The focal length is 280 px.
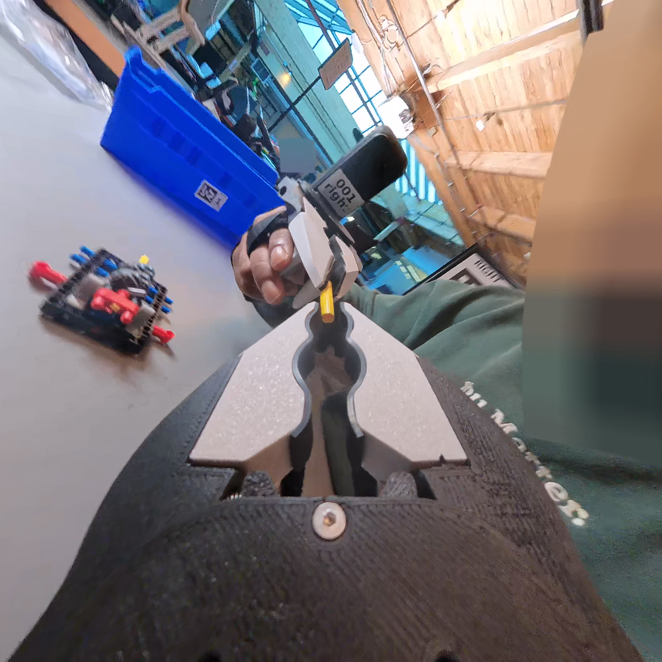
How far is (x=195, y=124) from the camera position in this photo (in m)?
0.36

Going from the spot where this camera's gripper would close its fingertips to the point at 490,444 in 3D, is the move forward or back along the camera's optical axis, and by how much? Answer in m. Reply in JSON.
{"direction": "back", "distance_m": 0.085}

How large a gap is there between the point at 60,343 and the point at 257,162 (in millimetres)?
562

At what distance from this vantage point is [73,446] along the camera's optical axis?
13.2 centimetres

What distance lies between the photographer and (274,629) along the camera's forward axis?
39 millimetres

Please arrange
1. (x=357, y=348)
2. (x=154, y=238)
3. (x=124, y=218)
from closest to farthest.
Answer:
1. (x=357, y=348)
2. (x=124, y=218)
3. (x=154, y=238)

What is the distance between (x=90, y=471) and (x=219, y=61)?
22.966ft

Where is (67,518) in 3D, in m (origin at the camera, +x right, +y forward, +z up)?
(-0.109, 0.115, -0.077)

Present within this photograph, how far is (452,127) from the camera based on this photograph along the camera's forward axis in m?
4.53

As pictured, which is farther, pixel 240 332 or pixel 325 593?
pixel 240 332

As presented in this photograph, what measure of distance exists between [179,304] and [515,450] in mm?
281

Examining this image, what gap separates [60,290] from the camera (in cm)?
16.8

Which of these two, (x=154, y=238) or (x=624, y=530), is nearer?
(x=624, y=530)

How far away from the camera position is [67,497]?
119mm

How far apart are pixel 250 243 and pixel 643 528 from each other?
31.5cm

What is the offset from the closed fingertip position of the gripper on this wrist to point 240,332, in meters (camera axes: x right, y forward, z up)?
(-0.106, 0.171, -0.016)

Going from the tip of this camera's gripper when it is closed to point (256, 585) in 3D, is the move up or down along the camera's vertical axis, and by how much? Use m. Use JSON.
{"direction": "down", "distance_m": 0.053}

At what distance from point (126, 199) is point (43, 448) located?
29.7 centimetres

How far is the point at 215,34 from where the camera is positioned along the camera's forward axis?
487.7 centimetres

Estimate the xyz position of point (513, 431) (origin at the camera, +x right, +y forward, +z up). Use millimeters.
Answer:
(146, 223, -81)

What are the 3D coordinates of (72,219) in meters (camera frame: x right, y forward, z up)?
(-0.212, 0.228, 0.092)

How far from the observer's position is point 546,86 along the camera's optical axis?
9.392ft

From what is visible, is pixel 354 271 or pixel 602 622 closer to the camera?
pixel 602 622

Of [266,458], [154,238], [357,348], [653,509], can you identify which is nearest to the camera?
[266,458]

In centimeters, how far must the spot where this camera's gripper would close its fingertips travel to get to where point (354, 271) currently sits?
5.5

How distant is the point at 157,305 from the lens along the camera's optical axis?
0.23 meters

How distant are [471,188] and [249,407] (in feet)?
20.02
